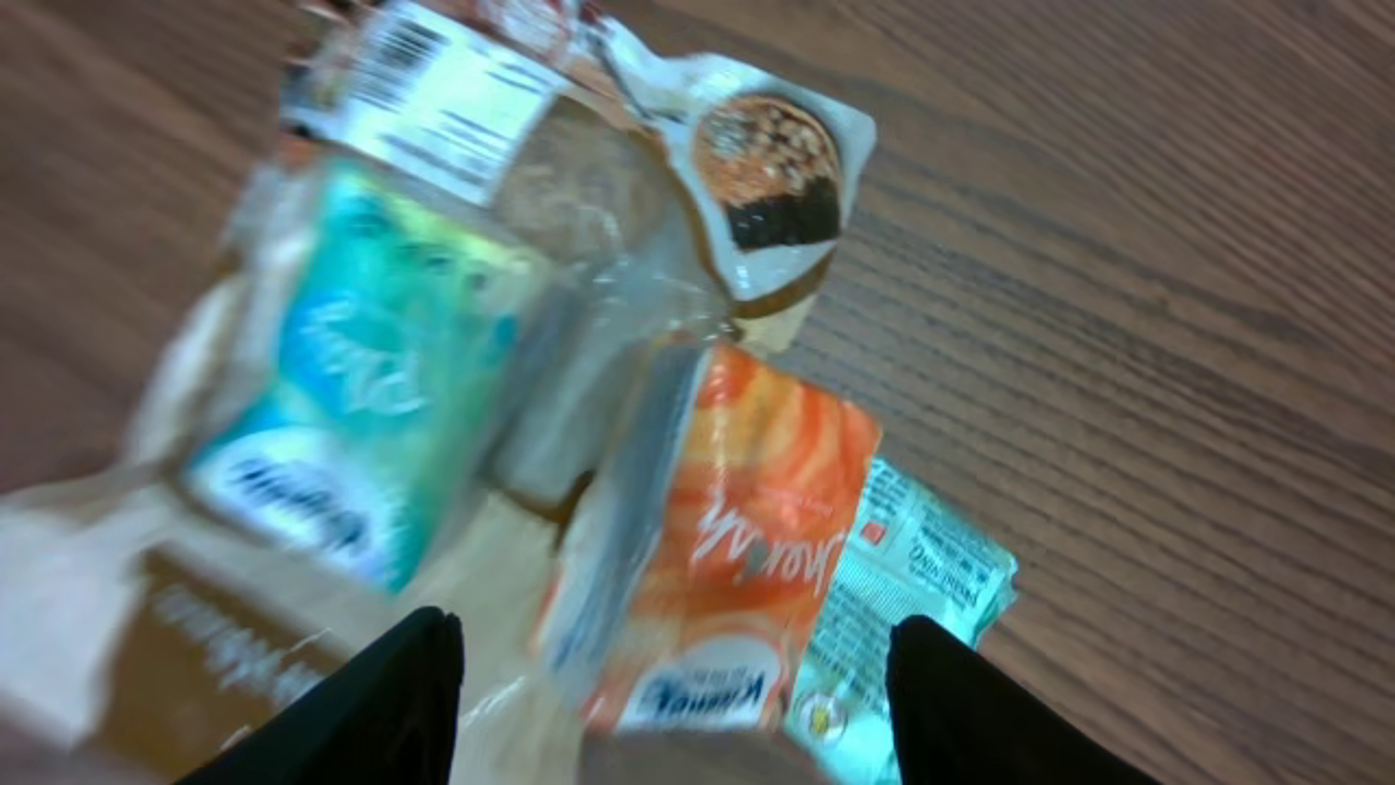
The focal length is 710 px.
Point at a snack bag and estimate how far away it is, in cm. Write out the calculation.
Location: (720, 504)
Edges: (640, 728), (765, 368)
Size in pixels = sqrt((765 - 640)^2 + (728 - 368)^2) = 381 px
Real size: about 7.5 cm
Distance = focal length * real size / size in pixels = 710 * 7.5 / 381 = 14.0 cm
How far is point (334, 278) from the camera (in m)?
0.14
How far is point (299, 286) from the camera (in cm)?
13.9
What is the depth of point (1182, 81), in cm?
21.5
